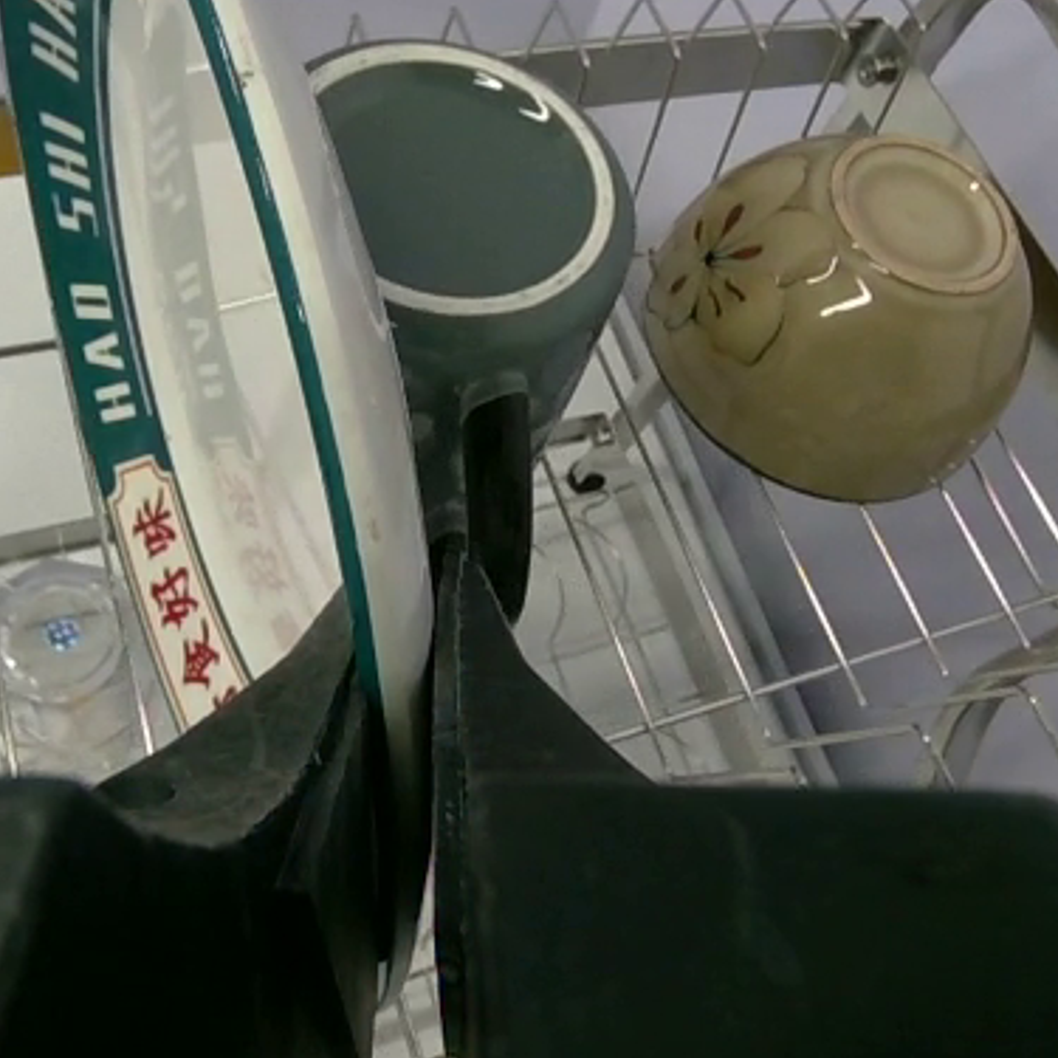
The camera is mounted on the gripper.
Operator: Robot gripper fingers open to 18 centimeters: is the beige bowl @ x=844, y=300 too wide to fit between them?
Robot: no
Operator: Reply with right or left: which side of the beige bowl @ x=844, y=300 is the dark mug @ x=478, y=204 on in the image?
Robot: left
